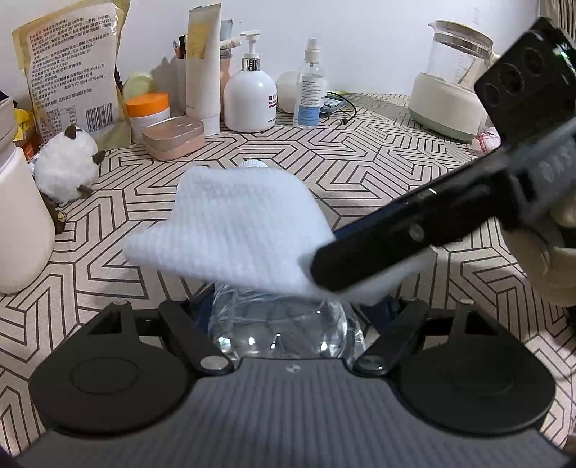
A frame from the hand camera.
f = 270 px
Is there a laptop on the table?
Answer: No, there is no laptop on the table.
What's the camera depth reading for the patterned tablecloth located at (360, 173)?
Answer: 30.1 cm.
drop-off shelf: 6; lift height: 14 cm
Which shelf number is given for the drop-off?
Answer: Shelf 6
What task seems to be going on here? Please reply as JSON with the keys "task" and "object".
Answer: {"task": "handling an item with a gripper over a table", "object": "white cloth-like item"}
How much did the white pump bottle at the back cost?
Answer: The photo can't tell us what the pump bottle cost.
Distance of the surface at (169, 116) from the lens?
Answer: 33.6 cm.
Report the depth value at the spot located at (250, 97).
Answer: 33.1 cm.
